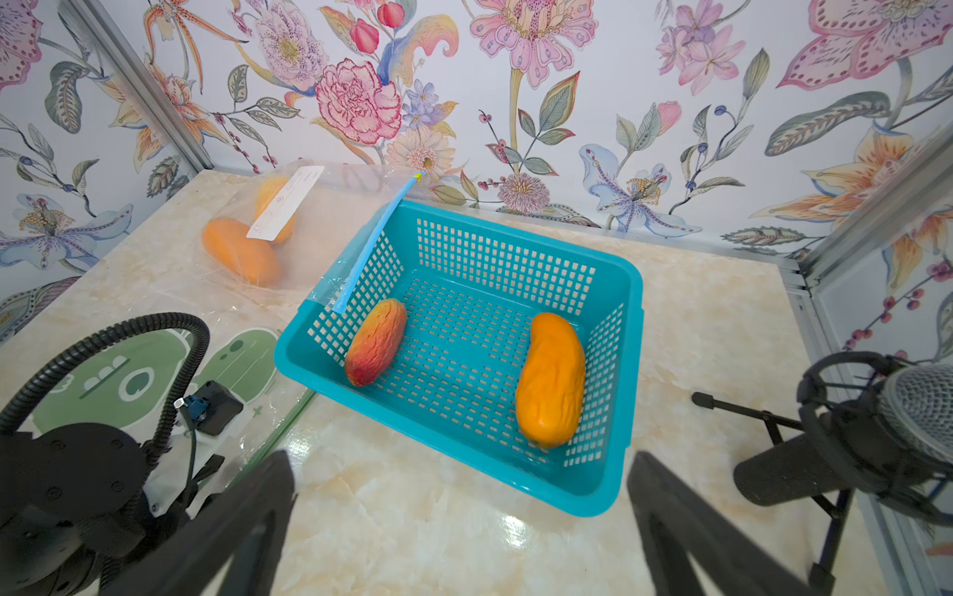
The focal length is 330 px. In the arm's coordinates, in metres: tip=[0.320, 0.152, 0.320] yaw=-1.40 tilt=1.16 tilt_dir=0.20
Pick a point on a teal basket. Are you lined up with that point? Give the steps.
Teal basket: pixel (636, 331)
Where the gripper would land, going straight down: (482, 552)
Gap right in the picture ≈ 0.165 m
Gap up in the picture ≈ 0.167 m
Picture right, in the arm's axes = (cos(yaw), sin(yaw)) = (cos(-1.40), sin(-1.40)) = (0.170, -0.985)
Picture up, in the arm's axes = (-sin(yaw), cos(yaw)) = (0.985, 0.170)
Move = gap right × picture right + gap up × picture up = 0.165 × (0.170, -0.985) + 0.167 × (0.985, 0.170) = (0.193, -0.134) m
Target = tip + move = (0.320, 0.152) + (0.193, -0.134) = (0.513, 0.018) m
Distance to move = √(0.193² + (-0.134)²) = 0.235 m
Lined up (within 0.02 m)? 0.235 ≥ 0.02, so no
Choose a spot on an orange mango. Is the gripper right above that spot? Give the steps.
Orange mango: pixel (552, 378)
Where the gripper would land, going straight down: (482, 552)
Gap right in the picture ≈ 0.080 m
Gap up in the picture ≈ 0.138 m
Picture right, in the arm's axes = (cos(yaw), sin(yaw)) = (cos(-1.40), sin(-1.40)) = (0.170, -0.985)
Picture up, in the arm's axes = (-sin(yaw), cos(yaw)) = (0.985, 0.170)
Move = gap right × picture right + gap up × picture up = 0.080 × (0.170, -0.985) + 0.138 × (0.985, 0.170) = (0.150, -0.055) m
Target = tip + move = (0.320, 0.152) + (0.150, -0.055) = (0.470, 0.097) m
Distance to move = √(0.150² + (-0.055)²) = 0.160 m
Lined up (within 0.02 m)? 0.160 ≥ 0.02, so no
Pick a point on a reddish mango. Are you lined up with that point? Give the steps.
Reddish mango: pixel (375, 341)
Where the gripper would land, going straight down: (482, 552)
Gap right in the picture ≈ -0.126 m
Gap up in the picture ≈ 0.190 m
Picture right, in the arm's axes = (cos(yaw), sin(yaw)) = (cos(-1.40), sin(-1.40)) = (0.170, -0.985)
Picture up, in the arm's axes = (-sin(yaw), cos(yaw)) = (0.985, 0.170)
Move = gap right × picture right + gap up × picture up = -0.126 × (0.170, -0.985) + 0.190 × (0.985, 0.170) = (0.166, 0.156) m
Target = tip + move = (0.320, 0.152) + (0.166, 0.156) = (0.486, 0.308) m
Distance to move = √(0.166² + 0.156²) = 0.228 m
Lined up (within 0.02 m)? 0.228 ≥ 0.02, so no
